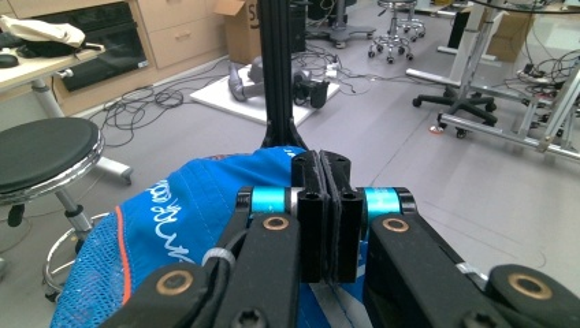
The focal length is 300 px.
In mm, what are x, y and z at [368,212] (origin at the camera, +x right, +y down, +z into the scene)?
(23, 14, 86)

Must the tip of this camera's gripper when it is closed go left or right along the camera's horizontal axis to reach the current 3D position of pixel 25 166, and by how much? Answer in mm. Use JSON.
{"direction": "left", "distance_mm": 624}

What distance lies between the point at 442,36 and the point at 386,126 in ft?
6.690

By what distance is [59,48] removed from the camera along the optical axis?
1.040 meters

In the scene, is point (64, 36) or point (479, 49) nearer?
point (64, 36)

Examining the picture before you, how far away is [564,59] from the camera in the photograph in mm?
2247

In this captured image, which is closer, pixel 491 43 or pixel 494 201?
pixel 494 201

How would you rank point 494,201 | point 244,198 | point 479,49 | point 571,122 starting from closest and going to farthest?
point 244,198
point 494,201
point 571,122
point 479,49

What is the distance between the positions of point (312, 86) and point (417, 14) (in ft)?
9.122

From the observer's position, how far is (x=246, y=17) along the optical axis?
7.689 feet

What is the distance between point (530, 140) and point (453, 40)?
5.438ft

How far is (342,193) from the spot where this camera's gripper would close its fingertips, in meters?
0.027

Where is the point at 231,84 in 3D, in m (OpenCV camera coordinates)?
(-0.406, -0.558, 2.073)

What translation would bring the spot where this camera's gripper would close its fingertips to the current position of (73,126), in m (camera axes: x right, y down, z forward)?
(-0.609, -0.111, 0.701)

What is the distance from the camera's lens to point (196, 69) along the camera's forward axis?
2594mm

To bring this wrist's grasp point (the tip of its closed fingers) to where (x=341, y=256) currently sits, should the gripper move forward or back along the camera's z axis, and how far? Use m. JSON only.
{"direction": "back", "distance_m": 0.026}

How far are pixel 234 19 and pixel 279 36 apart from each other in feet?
5.573

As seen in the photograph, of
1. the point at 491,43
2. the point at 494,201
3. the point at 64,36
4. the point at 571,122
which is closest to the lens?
the point at 64,36

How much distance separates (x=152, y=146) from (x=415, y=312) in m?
1.841

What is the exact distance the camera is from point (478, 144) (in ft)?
5.392

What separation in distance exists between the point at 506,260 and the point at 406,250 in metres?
1.320

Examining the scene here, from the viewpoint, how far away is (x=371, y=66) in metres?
2.560

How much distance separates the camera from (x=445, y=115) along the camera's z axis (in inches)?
67.72

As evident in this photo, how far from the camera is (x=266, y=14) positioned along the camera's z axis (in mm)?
937

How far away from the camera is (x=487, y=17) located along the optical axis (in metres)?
1.805

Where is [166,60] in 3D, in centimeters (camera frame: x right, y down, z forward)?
(-100.8, -84.0, 240.5)

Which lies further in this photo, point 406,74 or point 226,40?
point 226,40
